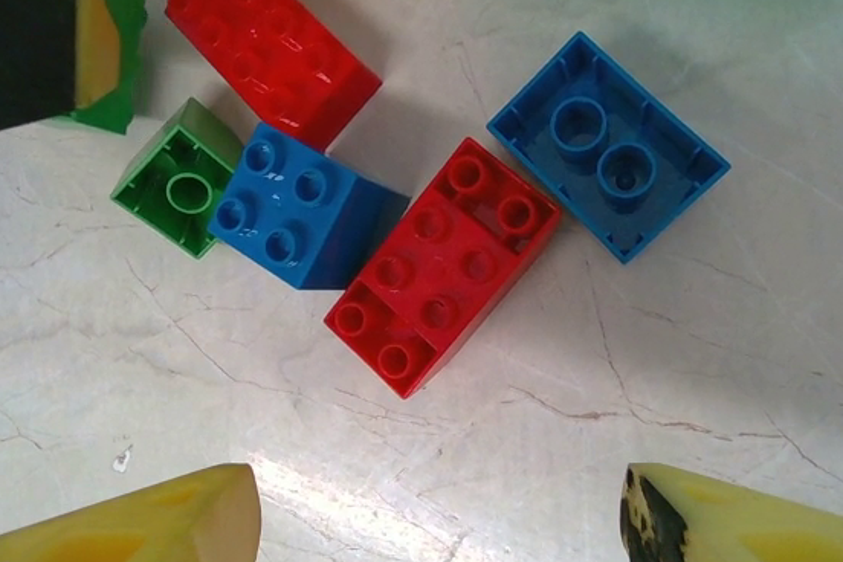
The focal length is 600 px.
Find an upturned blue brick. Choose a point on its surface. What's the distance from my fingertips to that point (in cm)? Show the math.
Where the fingertips would meet: pixel (439, 495), depth ≈ 9.3 cm
Upturned blue brick: pixel (610, 145), depth ≈ 14.6 cm
Forward = object depth - fingertip depth = 14.6 - 9.3 = 5.3 cm
Right of the fingertips ≈ 4.3 cm
Down from the fingertips ≈ -6.5 cm
Straight-line distance = √(forward² + right² + down²) = √(5.3² + 4.3² + (-6.5)²) = 9.4 cm
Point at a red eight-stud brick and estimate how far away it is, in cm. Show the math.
Pixel: (439, 268)
Edge pixels: (367, 364), (518, 176)
Apparent size = √((518 - 367)² + (364 - 176)²) = 241 px
Real size ≈ 6.2 cm
Distance = focal length × real size / apparent size = 600 × 6.2 / 241 = 15.4 cm
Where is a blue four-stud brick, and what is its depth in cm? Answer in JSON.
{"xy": [309, 205], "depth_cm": 14.1}
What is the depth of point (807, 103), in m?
0.148
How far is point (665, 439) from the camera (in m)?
0.155
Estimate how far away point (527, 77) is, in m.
0.169
